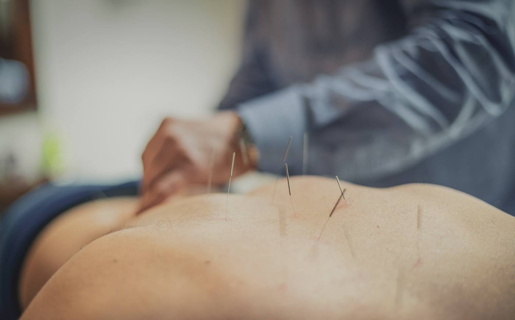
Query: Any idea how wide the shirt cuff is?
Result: 6.2 cm
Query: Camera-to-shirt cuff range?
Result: 45.0 cm
